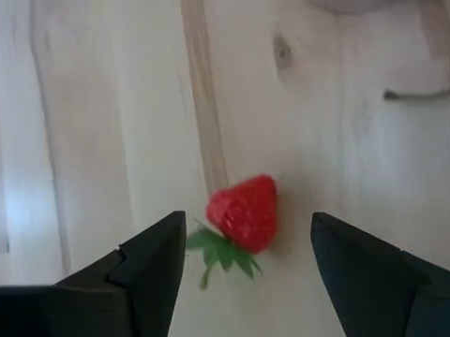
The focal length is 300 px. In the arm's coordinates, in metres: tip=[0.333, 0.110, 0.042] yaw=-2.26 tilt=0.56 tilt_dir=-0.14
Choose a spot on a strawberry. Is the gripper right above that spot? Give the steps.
Strawberry: pixel (243, 205)
Spot straight below the gripper: (256, 222)
Error right in the image ~ -0.005 m
Error up in the image ~ 0.006 m
Image right, in the arm's axes = (cos(yaw), sin(yaw)) = (cos(-2.26), sin(-2.26)) = (-0.636, -0.772)
Image up, in the arm's axes = (-sin(yaw), cos(yaw)) = (0.772, -0.636)
Move = error right * image right + error up * image up = -0.005 * (-0.636, -0.772) + 0.006 * (0.772, -0.636) = (0.008, 0.000) m
Goal = tip + move = (0.333, 0.110) + (0.008, 0.000) = (0.341, 0.110) m
Length of the move = sqrt(0.008**2 + 0.000**2) = 0.008 m
Lined up (within 0.02 m)? 0.008 < 0.02, so yes
